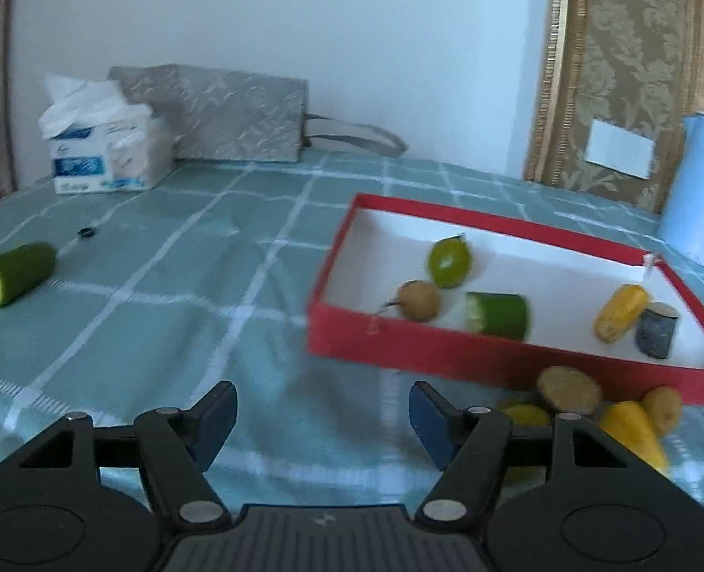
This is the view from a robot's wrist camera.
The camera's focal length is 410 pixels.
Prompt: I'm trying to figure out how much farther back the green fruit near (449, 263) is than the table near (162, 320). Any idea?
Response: 52 millimeters

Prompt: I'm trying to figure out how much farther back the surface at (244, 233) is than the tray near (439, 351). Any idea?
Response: 137 millimeters

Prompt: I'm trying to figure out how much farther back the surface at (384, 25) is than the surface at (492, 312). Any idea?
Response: 471 millimeters

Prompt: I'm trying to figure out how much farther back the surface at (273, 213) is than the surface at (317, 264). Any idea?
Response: 79 millimeters

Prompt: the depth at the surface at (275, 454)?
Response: 163 millimeters

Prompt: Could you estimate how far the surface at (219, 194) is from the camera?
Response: 425 millimeters

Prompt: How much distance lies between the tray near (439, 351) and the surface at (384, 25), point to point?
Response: 728 millimeters

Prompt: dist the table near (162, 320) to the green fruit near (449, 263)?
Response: 191 millimeters

